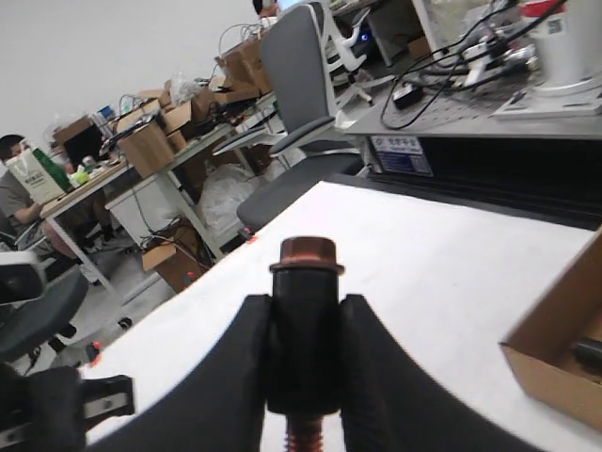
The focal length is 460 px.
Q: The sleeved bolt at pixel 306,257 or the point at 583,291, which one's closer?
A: the sleeved bolt at pixel 306,257
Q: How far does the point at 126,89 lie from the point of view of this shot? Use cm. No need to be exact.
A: 302 centimetres
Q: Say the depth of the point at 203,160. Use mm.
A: 2389 millimetres
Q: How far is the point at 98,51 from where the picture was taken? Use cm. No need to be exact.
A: 293 centimetres
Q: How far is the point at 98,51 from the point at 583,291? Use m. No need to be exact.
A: 3.19 metres
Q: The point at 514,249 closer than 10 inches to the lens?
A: no
